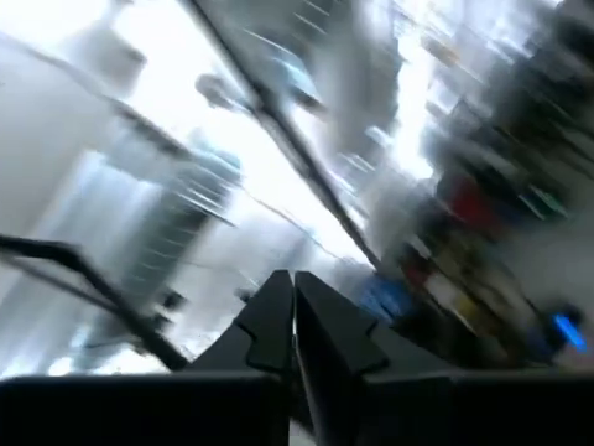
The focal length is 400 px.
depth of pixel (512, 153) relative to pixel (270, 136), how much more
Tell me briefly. It's 3.3 ft deeper.
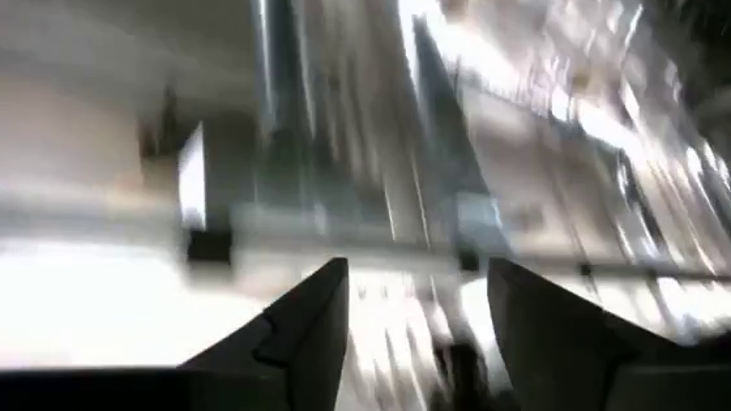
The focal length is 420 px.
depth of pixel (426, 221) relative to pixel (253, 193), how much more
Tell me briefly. It's 3.3 ft deeper.
